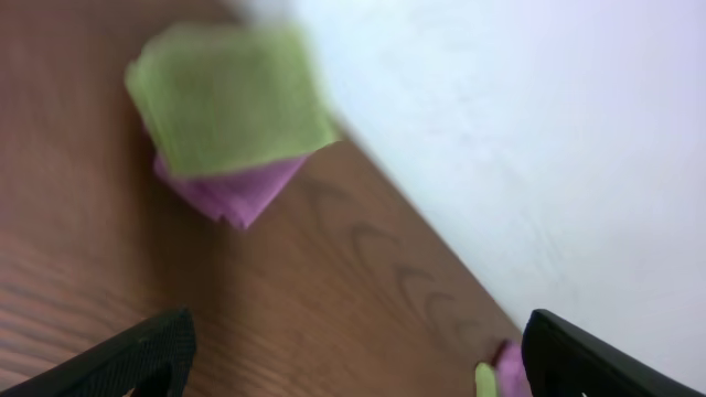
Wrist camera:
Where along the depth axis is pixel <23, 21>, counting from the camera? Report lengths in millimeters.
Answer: 251 mm.
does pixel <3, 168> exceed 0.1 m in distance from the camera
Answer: Yes.
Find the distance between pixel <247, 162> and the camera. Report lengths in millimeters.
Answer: 289 mm.
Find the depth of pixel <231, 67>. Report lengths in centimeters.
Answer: 29.3 cm.
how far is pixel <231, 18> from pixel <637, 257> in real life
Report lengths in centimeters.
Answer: 63.0 cm.
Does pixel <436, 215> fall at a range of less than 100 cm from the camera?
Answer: Yes.
